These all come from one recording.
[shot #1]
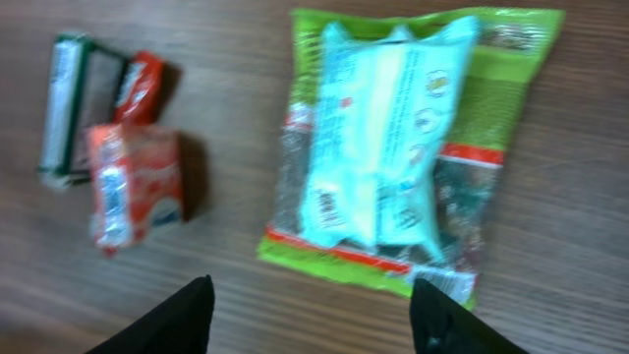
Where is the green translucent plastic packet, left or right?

Right

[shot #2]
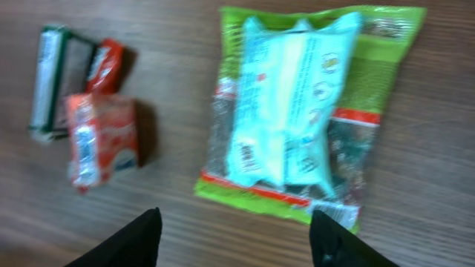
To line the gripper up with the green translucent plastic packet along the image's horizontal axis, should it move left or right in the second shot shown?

Right

